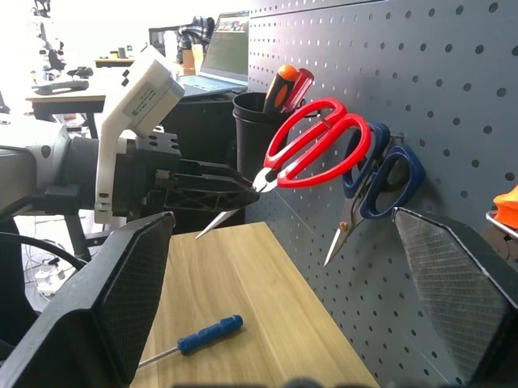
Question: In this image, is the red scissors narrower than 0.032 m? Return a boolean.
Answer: false

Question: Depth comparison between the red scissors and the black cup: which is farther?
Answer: Of the red scissors and the black cup, the one farther from the camera is the black cup.

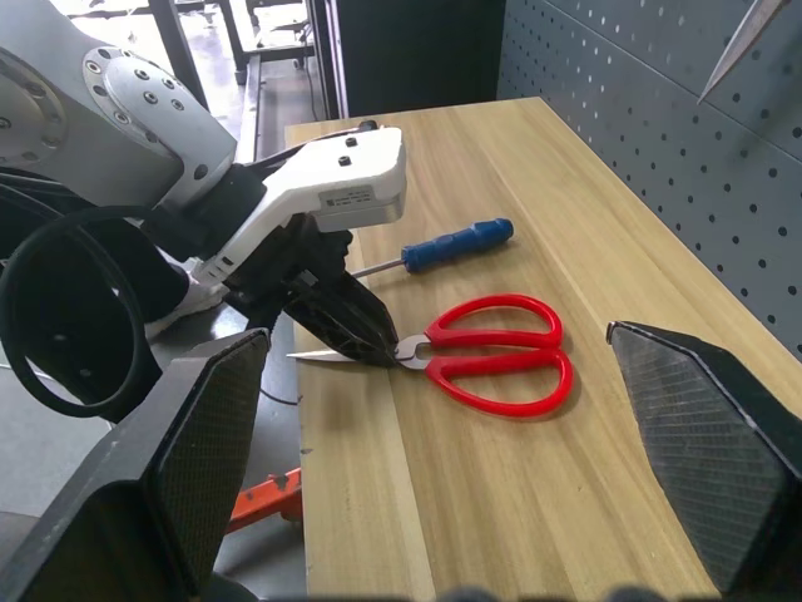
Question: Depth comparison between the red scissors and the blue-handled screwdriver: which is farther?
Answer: Of the red scissors and the blue-handled screwdriver, the one farther from the camera is the blue-handled screwdriver.

